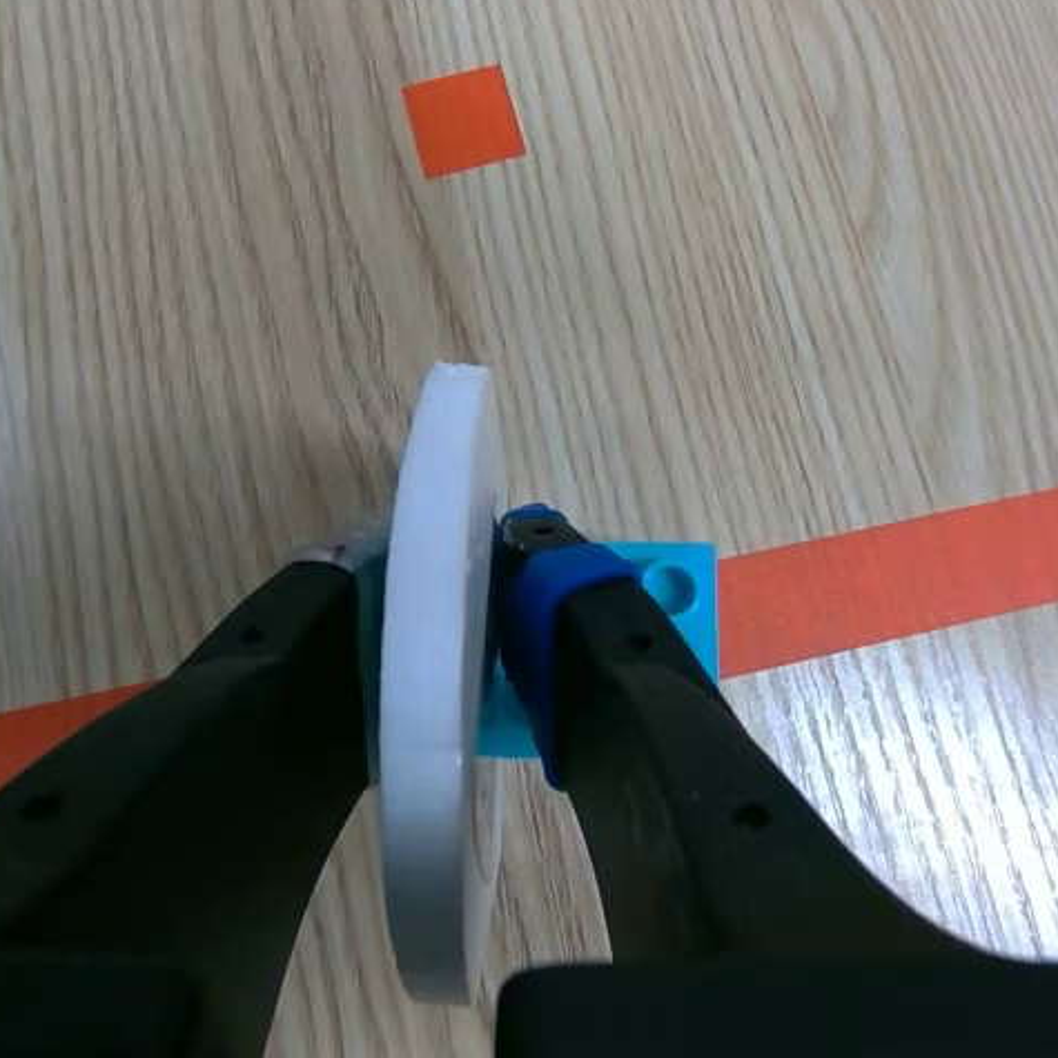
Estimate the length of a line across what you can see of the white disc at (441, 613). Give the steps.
Real size ≈ 6.5 cm
Endpoints: (436, 1001), (445, 366)
Size in the image = √((445 - 436)² + (1001 - 366)²) = 635 px
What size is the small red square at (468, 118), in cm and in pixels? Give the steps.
Real size ≈ 2.0 cm
Endpoints: (412, 134), (514, 107)
Size in the image = √((514 - 412)² + (134 - 107)²) = 106 px
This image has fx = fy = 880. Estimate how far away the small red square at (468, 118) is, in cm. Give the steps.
Depth = focal length × real size / size in the image = 880 × 2.0 / 106 = 16.6 cm
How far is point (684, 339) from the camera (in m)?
0.16
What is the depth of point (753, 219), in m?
0.17
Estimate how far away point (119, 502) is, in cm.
15.0
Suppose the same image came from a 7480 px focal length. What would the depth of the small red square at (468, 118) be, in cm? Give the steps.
Depth = focal length × real size / size in the image = 7480 × 2.0 / 106 = 141.1 cm
